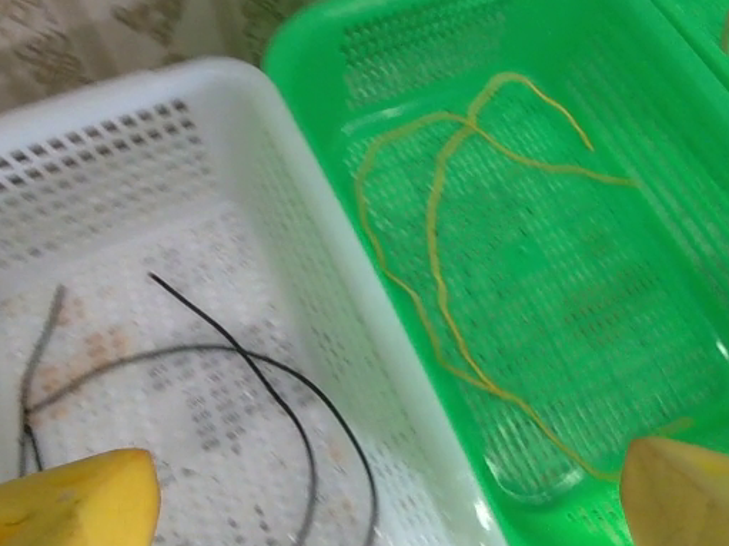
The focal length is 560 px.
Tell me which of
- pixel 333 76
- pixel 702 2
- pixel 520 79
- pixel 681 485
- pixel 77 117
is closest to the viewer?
pixel 681 485

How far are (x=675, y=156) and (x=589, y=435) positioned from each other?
198mm

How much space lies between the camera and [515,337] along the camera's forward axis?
1.230ft

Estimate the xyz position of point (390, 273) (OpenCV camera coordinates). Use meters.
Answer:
(0.018, 0.000, 0.382)

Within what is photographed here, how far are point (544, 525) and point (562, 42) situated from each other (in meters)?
0.338

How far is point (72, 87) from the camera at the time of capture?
0.376 meters

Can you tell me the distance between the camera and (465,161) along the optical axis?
1.389ft

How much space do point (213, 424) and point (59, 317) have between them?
0.128 meters

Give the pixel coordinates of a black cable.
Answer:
(300, 426)

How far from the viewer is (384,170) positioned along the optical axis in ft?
1.374

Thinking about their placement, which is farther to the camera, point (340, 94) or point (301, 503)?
point (340, 94)

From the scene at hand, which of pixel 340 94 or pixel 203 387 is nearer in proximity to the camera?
pixel 203 387

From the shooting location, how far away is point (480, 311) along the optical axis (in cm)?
38.1

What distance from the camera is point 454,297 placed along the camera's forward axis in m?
0.384

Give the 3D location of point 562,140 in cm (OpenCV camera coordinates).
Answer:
(15.6, -10.4, 43.1)

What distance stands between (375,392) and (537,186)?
0.713ft

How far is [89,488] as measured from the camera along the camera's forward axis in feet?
0.256

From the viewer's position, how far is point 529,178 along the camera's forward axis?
42.0 cm
